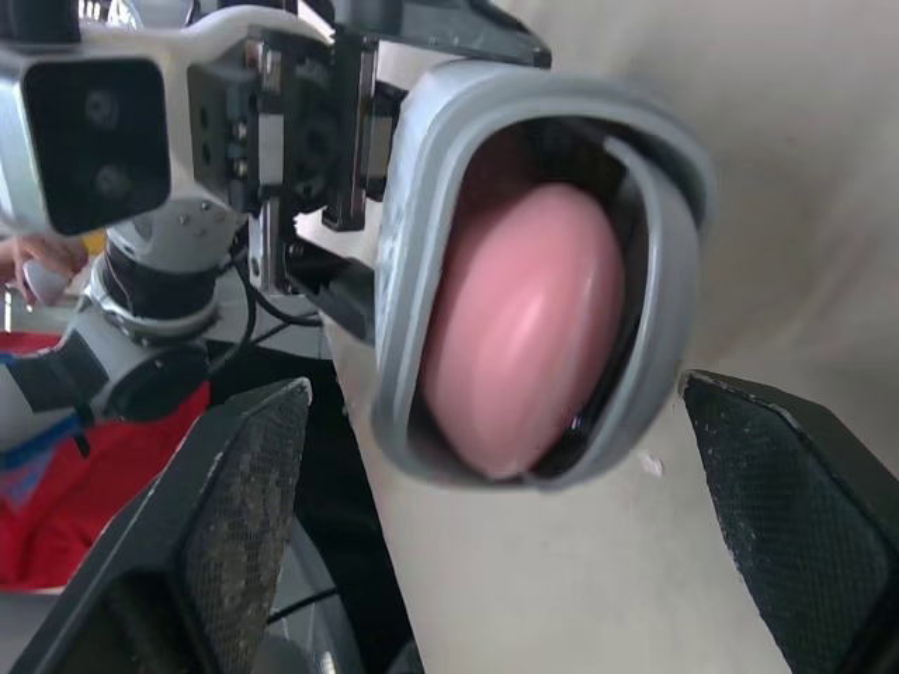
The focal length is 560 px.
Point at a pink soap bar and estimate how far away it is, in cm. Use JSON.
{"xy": [521, 329], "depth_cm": 7.0}
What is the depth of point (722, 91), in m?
0.128
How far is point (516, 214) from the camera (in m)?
0.076
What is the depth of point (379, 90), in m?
0.171
